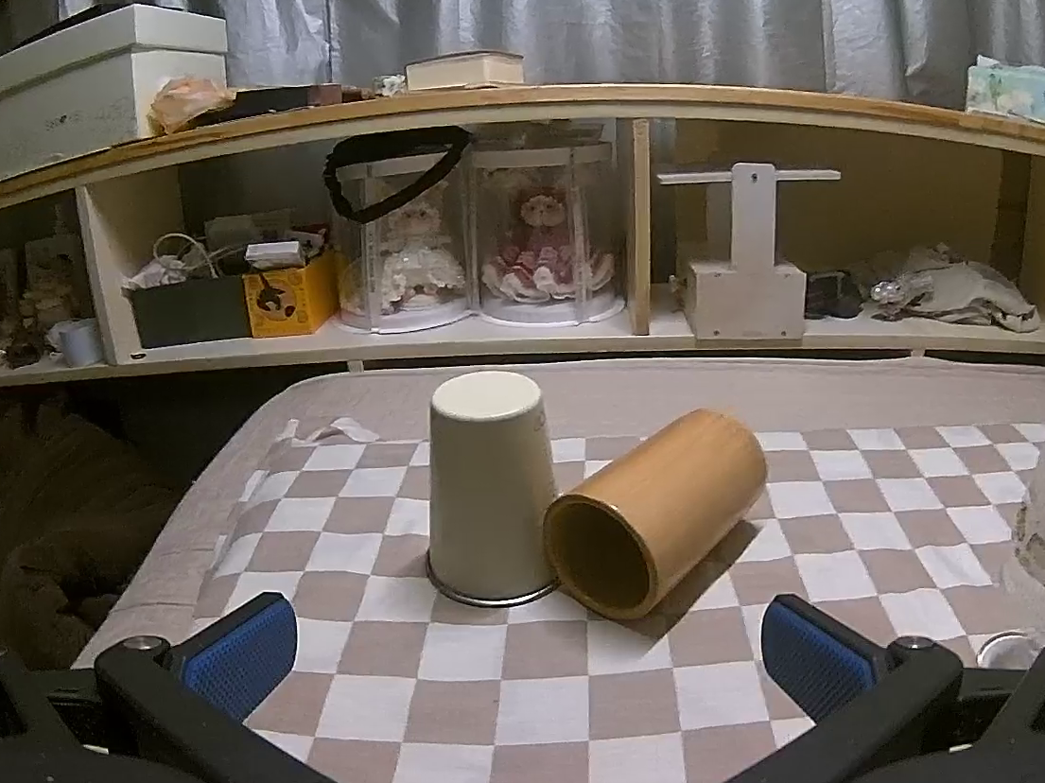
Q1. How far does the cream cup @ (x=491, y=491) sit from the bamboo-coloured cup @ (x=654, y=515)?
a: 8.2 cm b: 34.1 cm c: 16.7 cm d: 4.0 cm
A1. a

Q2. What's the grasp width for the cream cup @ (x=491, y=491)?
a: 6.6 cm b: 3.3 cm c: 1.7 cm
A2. a

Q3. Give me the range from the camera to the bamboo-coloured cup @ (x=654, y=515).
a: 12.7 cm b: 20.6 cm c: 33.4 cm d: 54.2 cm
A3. c

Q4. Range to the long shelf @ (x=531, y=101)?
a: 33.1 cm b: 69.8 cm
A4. b

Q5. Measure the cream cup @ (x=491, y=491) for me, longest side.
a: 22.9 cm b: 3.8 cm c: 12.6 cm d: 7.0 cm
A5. c

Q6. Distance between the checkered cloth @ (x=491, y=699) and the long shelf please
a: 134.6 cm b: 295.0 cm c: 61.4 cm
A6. c

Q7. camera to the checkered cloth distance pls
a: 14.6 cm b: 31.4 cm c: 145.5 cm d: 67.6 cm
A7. b

